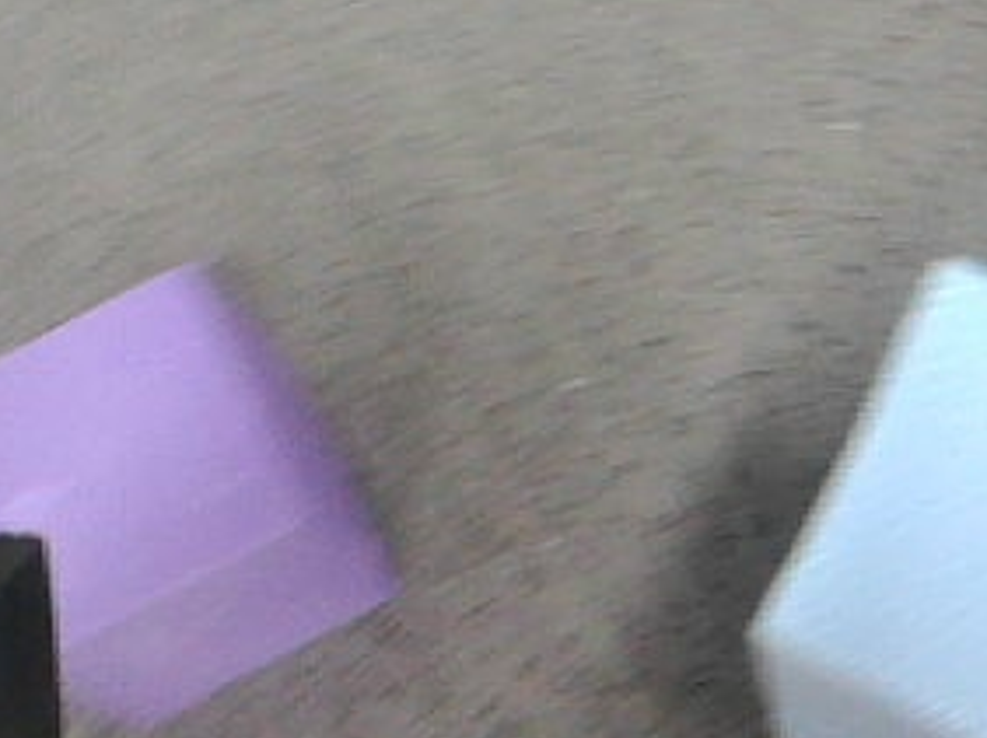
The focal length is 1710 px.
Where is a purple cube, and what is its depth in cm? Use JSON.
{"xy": [148, 438], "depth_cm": 30.9}
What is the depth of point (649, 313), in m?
0.369
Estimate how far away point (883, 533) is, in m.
0.220
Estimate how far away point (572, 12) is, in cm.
40.5
